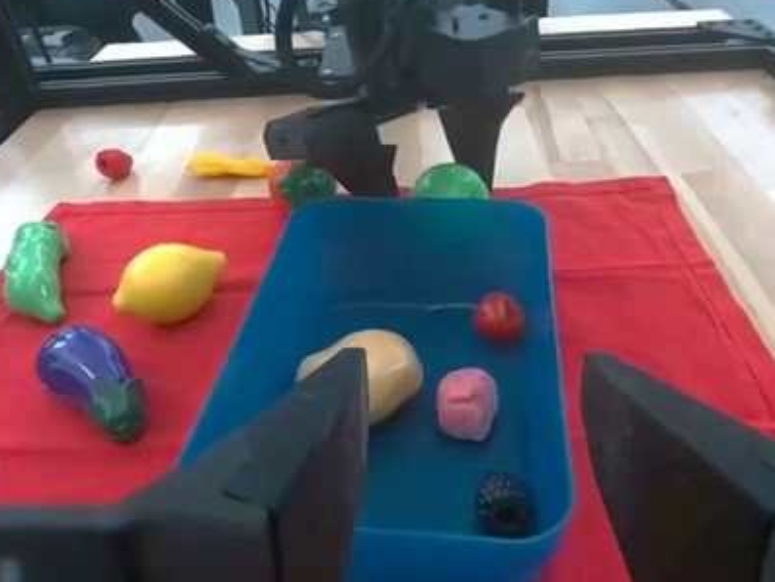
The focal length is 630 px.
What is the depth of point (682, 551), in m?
0.07
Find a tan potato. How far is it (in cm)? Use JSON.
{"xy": [397, 372], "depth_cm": 27.8}
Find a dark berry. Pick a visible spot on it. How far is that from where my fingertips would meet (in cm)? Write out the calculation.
Where the fingertips would meet: pixel (476, 397), depth ~ 10.9 cm
Dark berry: pixel (504, 498), depth ~ 24.3 cm
Forward = object depth - fingertip depth = 24.3 - 10.9 = 13.4 cm
Right of the fingertips ~ 2.4 cm
Down from the fingertips ~ 6.2 cm
Distance = sqrt(forward**2 + right**2 + down**2) = sqrt(13.4**2 + 2.4**2 + 6.2**2) = 15.0 cm
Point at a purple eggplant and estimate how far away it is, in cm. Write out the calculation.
Location: (88, 379)
Edges: (80, 405), (120, 350)
Size in the image = sqrt((120 - 80)**2 + (405 - 350)**2) = 68 px
True size ~ 3.1 cm
Distance from the camera = focal length * true size / size in the image = 630 * 3.1 / 68 = 28.7 cm
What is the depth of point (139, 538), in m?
0.04
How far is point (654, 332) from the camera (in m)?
0.33
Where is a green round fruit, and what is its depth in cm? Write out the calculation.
Location: (448, 182)
Edges: (416, 181), (483, 181)
Size in the image = 483 - 416 = 67 px
True size ~ 4.0 cm
Distance from the camera = focal length * true size / size in the image = 630 * 4.0 / 67 = 37.6 cm
